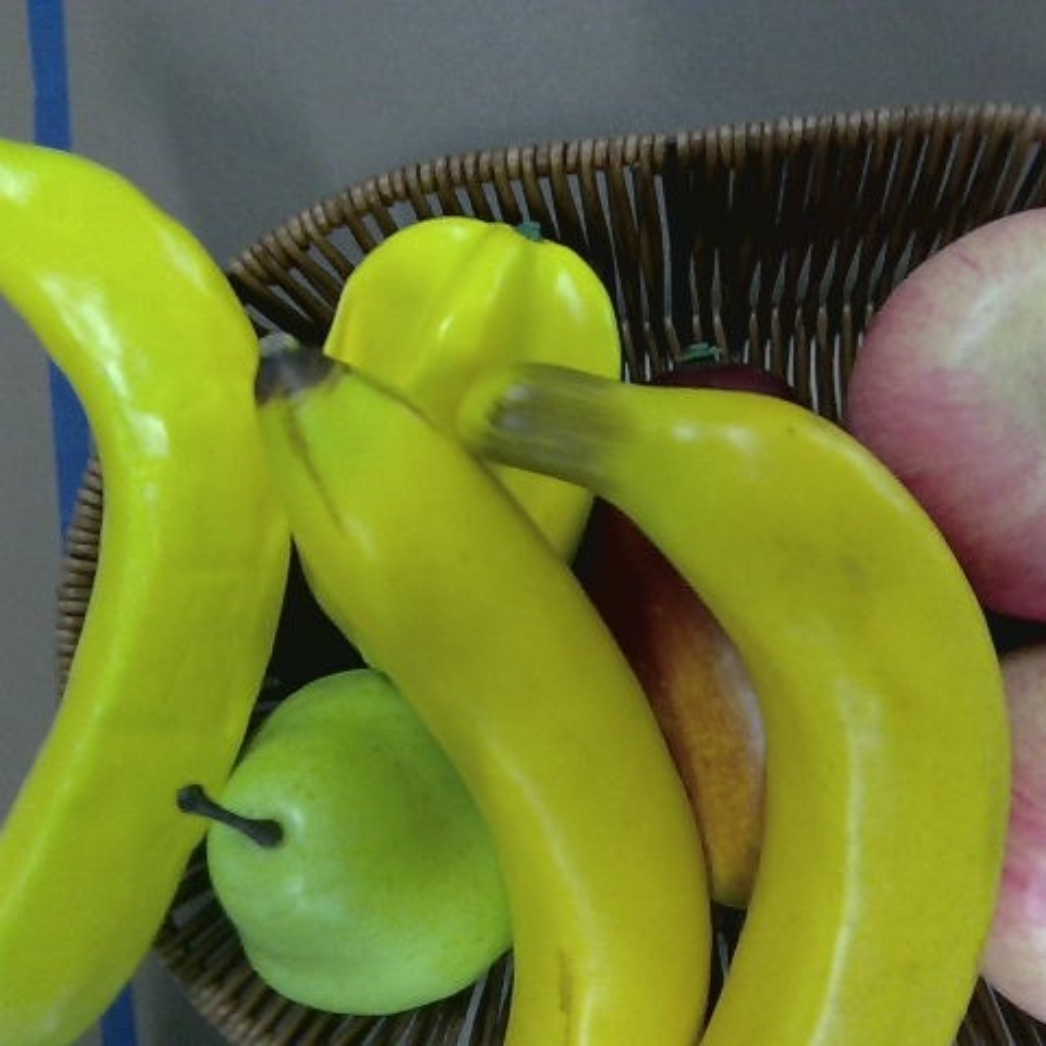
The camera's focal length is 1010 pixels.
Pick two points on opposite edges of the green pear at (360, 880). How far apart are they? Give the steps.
Real size ≈ 7.0 cm
Opposite edges: (273, 712), (424, 1003)
Size in pixels = √((424 − 273)² + (1003 − 712)²) = 328 px
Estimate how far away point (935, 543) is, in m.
0.16
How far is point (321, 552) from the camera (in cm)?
16.2
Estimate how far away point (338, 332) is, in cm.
20.9
